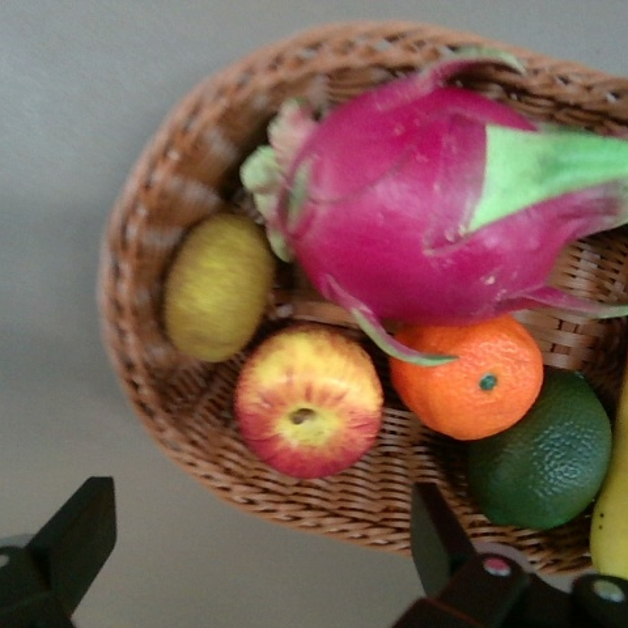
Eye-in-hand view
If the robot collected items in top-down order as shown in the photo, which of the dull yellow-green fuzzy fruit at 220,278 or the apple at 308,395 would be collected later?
the apple
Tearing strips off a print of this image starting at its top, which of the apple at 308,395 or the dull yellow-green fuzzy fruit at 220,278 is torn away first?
the dull yellow-green fuzzy fruit
